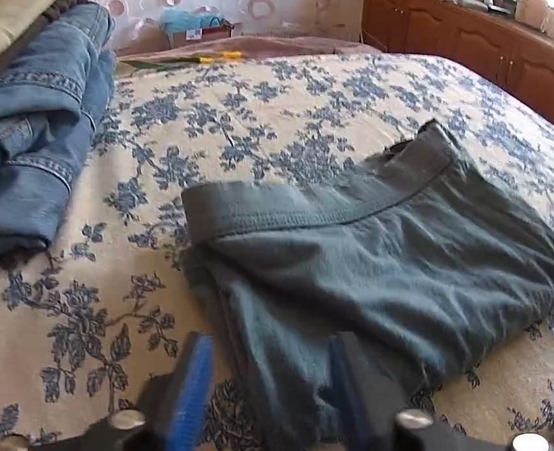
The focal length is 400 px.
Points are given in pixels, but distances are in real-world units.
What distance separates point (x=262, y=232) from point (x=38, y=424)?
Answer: 14 centimetres
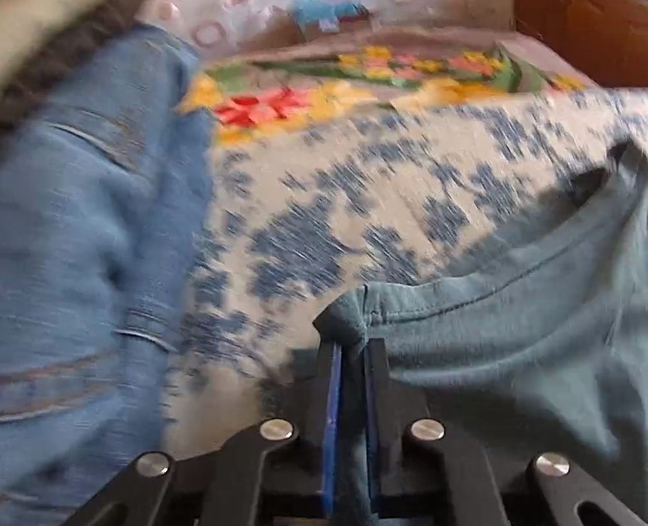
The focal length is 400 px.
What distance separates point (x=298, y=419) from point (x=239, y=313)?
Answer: 10 centimetres
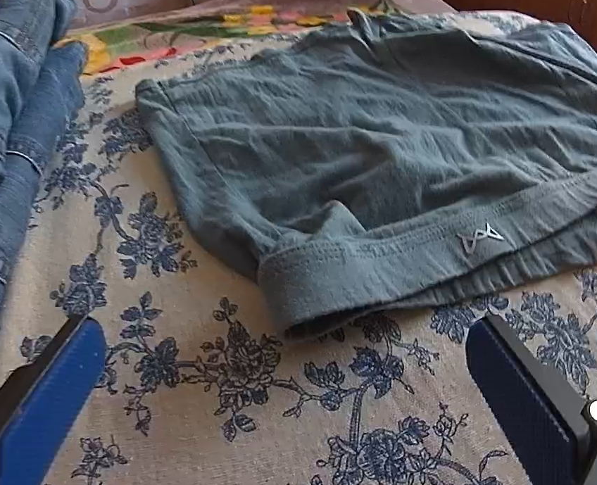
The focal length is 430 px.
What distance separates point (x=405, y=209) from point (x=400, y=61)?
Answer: 16 centimetres
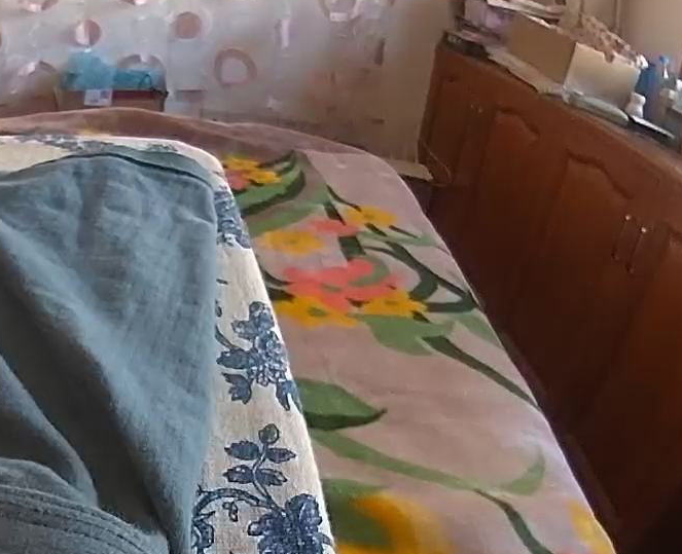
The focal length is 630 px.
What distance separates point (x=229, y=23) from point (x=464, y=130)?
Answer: 77 centimetres
